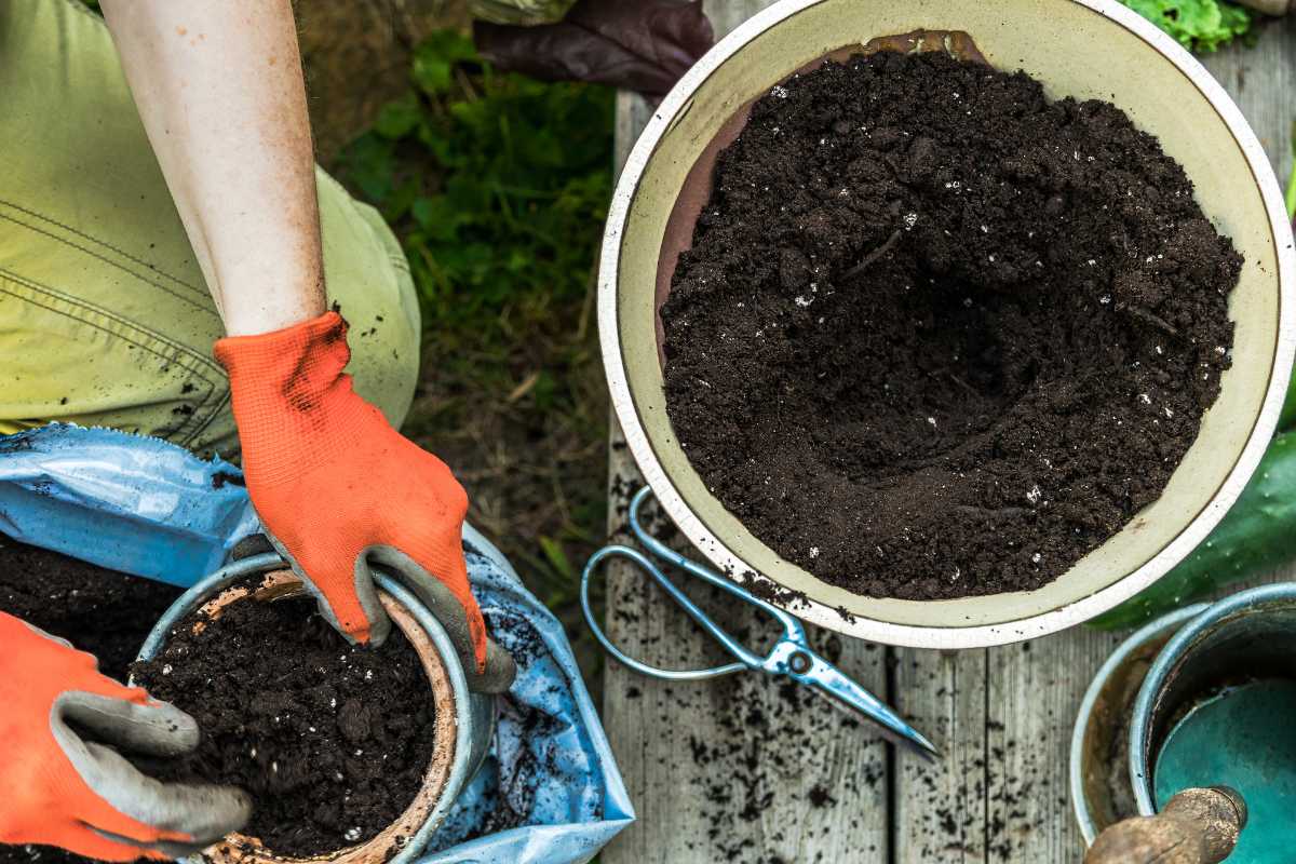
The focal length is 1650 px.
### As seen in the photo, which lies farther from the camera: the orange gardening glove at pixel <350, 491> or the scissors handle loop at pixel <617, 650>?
The scissors handle loop is more distant.

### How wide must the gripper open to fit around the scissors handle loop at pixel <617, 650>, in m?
Maybe 0.045 m.

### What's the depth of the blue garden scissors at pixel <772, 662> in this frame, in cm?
79.6 cm, roughly.

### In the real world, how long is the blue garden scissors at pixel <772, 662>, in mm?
Roughly 193 mm.

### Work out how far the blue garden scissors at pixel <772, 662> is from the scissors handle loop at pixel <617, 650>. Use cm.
Looks like 8.0 cm.

